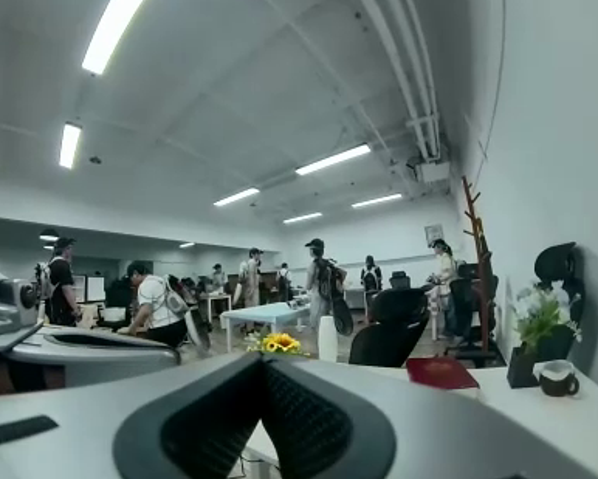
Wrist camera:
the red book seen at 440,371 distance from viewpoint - 62 cm
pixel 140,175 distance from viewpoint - 425 cm
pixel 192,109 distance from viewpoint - 311 cm
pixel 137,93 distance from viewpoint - 251 cm
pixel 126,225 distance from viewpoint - 407 cm
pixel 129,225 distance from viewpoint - 413 cm
